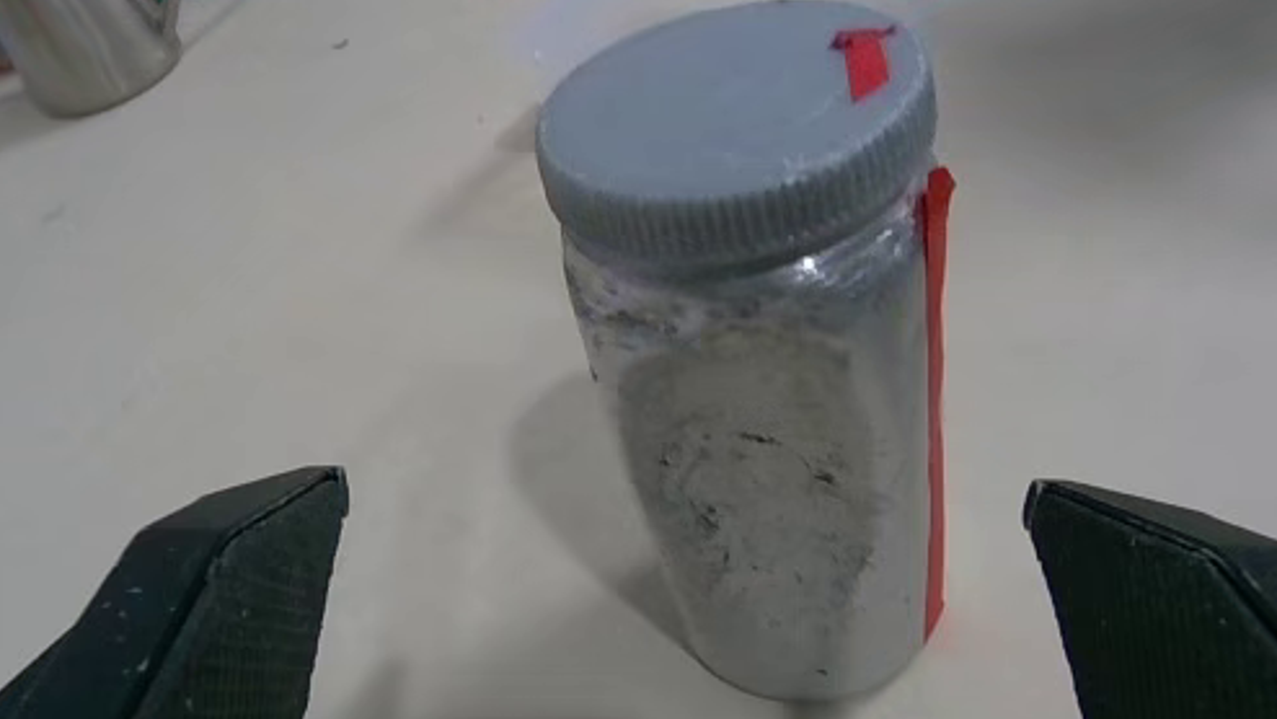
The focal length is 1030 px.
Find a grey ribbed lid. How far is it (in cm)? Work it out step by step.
Pixel: (707, 146)
Endpoints: (542, 168), (935, 103)
Size in the image = √((935 − 542)² + (168 − 103)²) = 398 px
Real size ≈ 4.7 cm
Depth = focal length × real size / size in the image = 1030 × 4.7 / 398 = 12.2 cm
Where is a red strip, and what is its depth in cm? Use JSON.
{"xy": [937, 203], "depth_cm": 13.0}
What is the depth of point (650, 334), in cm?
12.7
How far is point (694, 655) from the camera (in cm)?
20.3
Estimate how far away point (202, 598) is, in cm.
7.1
